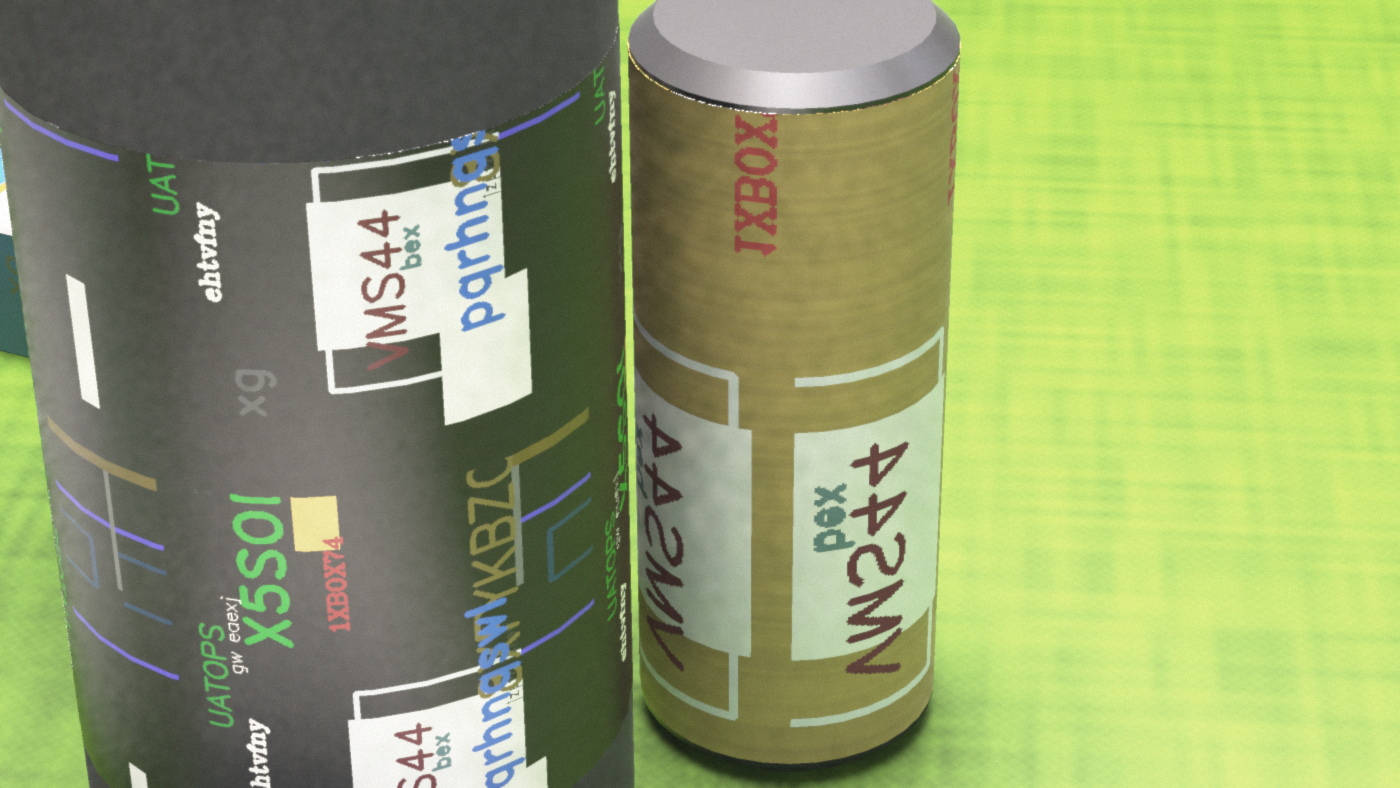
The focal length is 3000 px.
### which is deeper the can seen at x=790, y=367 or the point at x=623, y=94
The point at x=623, y=94

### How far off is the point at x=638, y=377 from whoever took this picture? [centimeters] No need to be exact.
50 cm

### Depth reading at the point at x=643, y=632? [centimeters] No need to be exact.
53 cm

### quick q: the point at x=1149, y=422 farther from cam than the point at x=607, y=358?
Yes

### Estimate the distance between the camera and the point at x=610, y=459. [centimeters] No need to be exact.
44 cm

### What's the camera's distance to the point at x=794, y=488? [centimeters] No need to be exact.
49 cm

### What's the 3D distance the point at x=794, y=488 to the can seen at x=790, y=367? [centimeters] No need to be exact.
2 cm

